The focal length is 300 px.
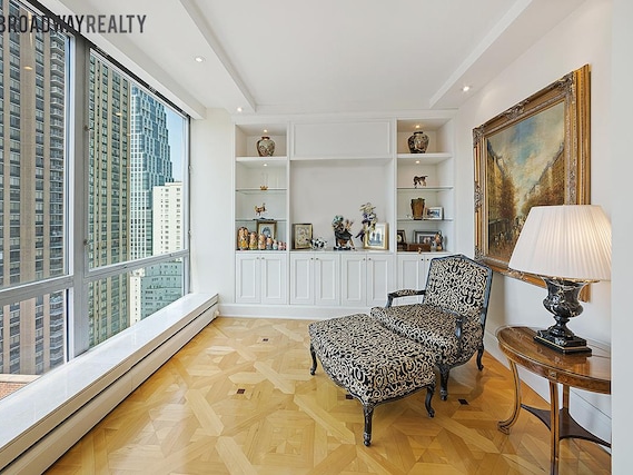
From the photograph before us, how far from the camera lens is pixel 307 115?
398 centimetres

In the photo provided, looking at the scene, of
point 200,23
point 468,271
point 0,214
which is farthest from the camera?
point 468,271

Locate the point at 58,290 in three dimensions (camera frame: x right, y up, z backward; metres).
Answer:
(-1.82, -0.38, -2.11)

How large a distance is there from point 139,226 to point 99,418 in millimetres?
1783

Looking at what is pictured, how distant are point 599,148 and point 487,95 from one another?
5.14ft

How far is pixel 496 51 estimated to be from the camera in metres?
2.51

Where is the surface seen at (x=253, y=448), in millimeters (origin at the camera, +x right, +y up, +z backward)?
(-366, -1218, -1741)

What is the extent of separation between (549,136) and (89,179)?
3.51m

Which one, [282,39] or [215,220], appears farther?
[215,220]

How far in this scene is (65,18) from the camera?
2068 mm

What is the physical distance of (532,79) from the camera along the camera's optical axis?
2.43 meters

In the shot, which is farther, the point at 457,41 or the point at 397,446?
the point at 457,41

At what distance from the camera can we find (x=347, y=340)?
2209 mm

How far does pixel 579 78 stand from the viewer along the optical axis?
6.33 feet

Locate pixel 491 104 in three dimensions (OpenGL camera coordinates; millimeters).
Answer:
(1744, 1334, -3042)

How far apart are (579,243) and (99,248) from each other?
331 centimetres

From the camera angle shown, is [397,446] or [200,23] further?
[200,23]

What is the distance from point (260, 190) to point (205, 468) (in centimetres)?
334

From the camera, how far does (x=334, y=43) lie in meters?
2.54

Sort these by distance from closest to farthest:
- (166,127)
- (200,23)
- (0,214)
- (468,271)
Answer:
(0,214) → (200,23) → (468,271) → (166,127)

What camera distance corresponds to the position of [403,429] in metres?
1.92

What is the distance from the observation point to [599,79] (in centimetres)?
182

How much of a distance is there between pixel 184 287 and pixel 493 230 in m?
3.81
